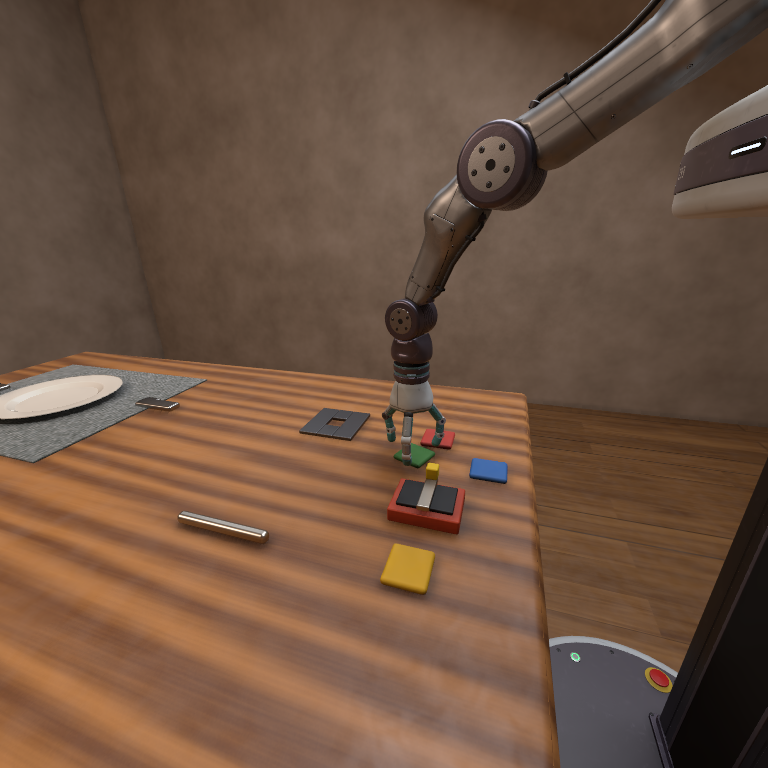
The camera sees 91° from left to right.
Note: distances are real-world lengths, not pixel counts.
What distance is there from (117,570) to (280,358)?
110.08 inches

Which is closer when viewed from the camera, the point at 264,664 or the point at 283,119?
the point at 264,664

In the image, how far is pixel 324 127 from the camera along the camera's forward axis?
2413 mm

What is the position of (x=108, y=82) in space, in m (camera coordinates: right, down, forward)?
(-2.035, -2.227, 2.753)

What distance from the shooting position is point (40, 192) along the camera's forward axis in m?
2.51

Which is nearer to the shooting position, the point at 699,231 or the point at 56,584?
the point at 56,584

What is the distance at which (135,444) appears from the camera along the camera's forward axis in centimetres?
73.7

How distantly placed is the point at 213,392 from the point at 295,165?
86.31 inches

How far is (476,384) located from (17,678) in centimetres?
259.1

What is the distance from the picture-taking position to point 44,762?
0.941ft

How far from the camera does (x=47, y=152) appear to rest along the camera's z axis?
252.4 centimetres

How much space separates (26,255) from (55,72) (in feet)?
4.16

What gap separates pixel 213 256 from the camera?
300.5 centimetres

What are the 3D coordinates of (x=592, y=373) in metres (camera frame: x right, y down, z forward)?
(1.369, -0.069, 2.446)

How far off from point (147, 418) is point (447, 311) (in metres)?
2.08

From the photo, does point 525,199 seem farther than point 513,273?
No

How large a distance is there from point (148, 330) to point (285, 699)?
3.75 meters

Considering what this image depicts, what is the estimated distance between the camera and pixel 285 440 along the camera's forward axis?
2.428ft

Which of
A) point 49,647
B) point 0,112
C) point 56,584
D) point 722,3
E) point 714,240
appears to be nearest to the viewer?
point 722,3

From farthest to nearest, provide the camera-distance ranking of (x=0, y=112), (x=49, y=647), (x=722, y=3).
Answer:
(x=0, y=112) > (x=49, y=647) > (x=722, y=3)

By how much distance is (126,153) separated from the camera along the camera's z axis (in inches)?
114.77

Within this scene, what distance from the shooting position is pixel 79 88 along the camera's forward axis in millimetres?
2669

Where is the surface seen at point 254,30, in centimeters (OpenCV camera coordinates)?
(-81.2, -221.7, 233.7)
